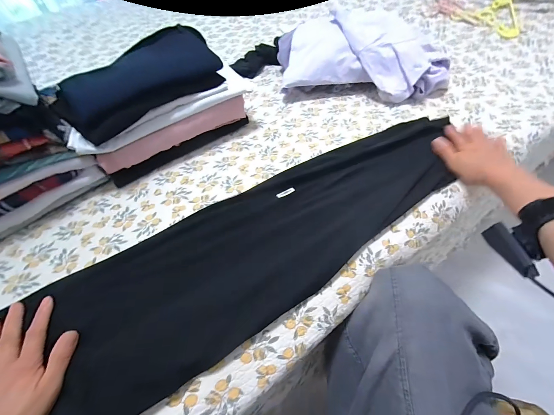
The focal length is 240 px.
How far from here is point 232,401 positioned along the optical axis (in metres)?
0.28

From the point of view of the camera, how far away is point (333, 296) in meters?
0.34

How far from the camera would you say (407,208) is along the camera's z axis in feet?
1.30

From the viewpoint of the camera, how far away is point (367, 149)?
1.574ft

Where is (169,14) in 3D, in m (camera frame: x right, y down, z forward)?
(-0.437, -0.787, 0.996)

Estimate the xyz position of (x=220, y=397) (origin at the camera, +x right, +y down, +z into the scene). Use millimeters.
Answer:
(-64, 216, 278)

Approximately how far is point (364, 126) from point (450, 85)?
0.881 feet

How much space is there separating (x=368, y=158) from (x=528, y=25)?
2.443 feet

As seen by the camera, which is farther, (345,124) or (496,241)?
(345,124)

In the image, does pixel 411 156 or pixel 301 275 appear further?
pixel 411 156

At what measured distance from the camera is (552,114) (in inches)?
19.86

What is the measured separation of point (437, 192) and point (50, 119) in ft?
2.11

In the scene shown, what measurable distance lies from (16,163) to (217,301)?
378 millimetres

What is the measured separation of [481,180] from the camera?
0.38 metres

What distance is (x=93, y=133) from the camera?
0.42 meters

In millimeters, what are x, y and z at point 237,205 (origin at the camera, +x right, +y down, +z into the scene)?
(-64, -4, 396)

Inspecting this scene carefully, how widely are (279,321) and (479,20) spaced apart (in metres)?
1.05

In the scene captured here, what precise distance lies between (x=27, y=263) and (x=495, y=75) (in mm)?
1015

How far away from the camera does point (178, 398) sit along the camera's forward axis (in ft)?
0.90

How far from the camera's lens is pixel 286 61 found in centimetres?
62.2

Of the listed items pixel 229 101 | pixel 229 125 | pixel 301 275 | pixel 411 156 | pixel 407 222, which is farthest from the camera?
pixel 229 125

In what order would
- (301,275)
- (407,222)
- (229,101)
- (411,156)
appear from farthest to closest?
(229,101) > (411,156) > (407,222) > (301,275)

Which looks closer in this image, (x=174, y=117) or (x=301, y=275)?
(x=301, y=275)
